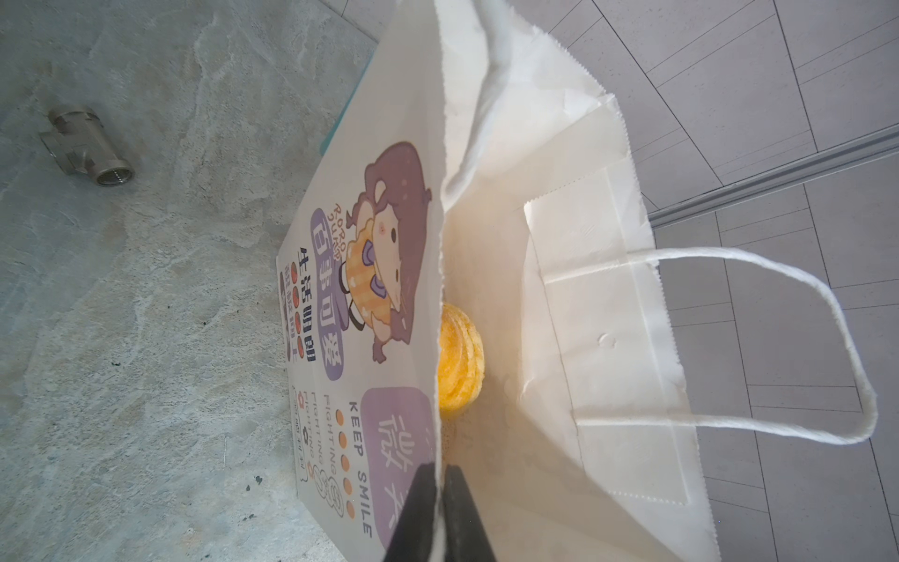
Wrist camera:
For alignment with the metal pipe fitting at pixel (88, 145), what lateral step should the arm take? A rough figure will do.

Left 25 centimeters

How much more forward travel do the fingers need to be level with the metal pipe fitting at pixel (88, 145)? A rough figure will do.

About 19 centimeters

